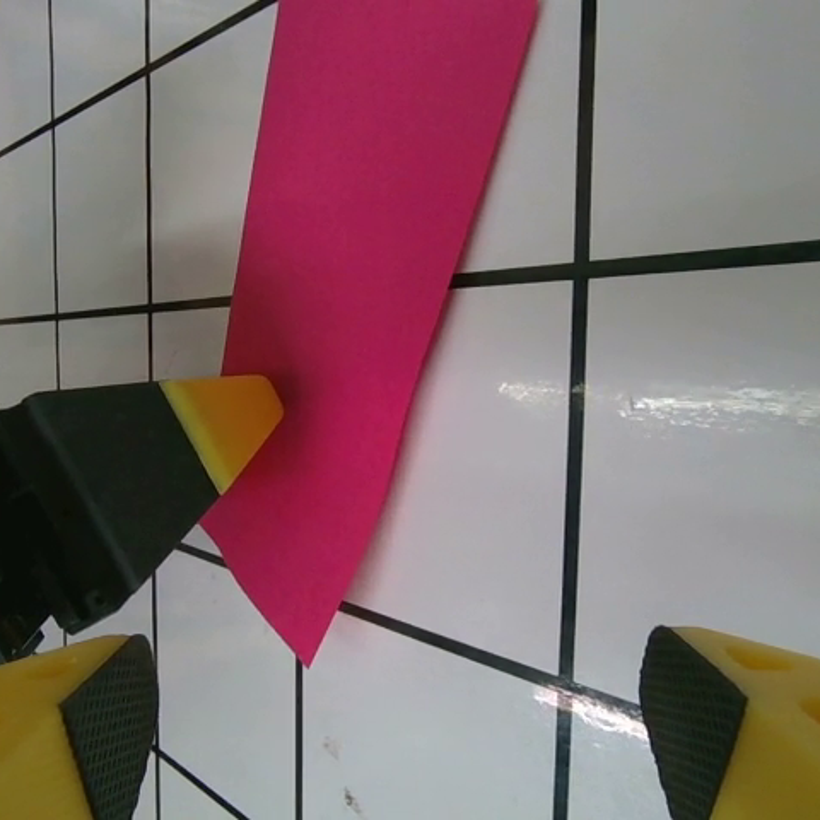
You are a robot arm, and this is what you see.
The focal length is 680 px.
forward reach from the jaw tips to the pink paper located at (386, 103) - 0.145 metres
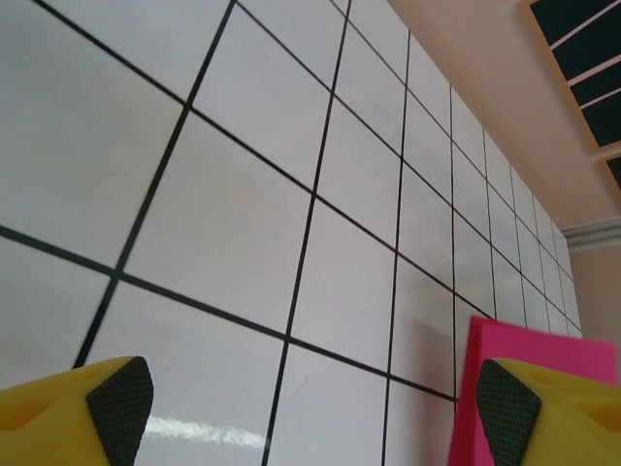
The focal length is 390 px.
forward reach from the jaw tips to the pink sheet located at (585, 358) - 0.123 metres
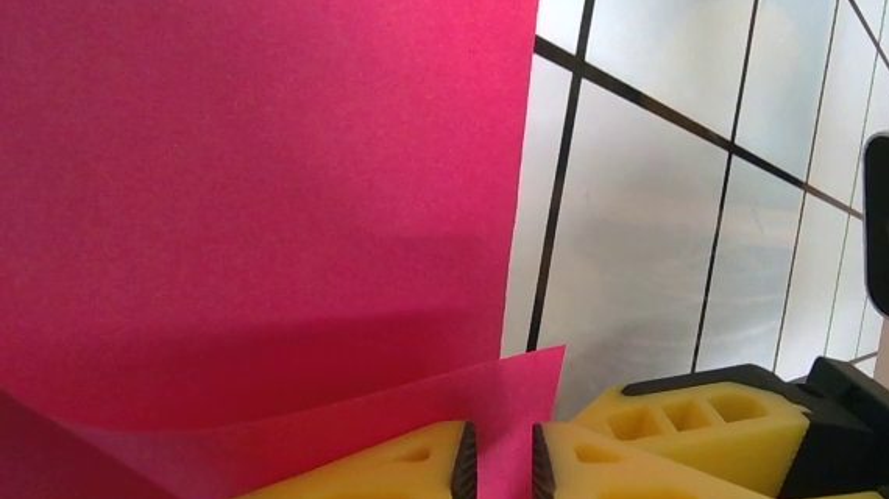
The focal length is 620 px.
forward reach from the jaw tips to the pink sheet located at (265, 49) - 0.022 metres
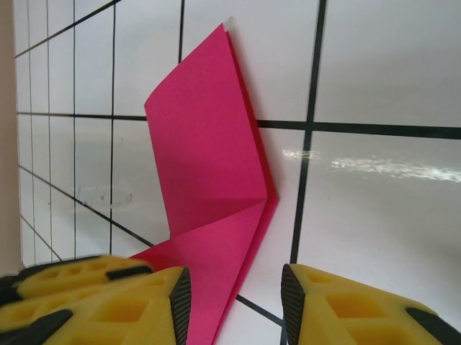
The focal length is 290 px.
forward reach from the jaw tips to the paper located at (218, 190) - 0.079 metres
